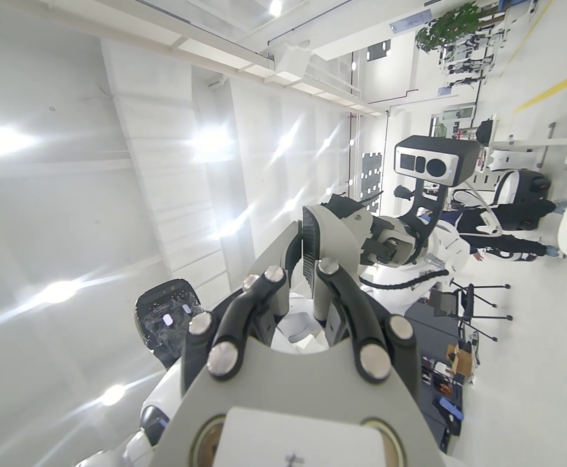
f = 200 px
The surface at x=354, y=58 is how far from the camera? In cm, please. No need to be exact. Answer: The depth is 530 centimetres.
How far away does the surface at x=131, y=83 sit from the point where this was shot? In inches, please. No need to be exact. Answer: It's 95 inches away.
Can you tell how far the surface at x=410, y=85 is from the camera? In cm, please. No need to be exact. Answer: It's 511 centimetres away.
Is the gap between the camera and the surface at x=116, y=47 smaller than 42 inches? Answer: nope
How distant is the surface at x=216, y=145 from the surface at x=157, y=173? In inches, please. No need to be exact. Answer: Looks like 42 inches.
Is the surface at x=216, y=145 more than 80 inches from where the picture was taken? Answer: yep
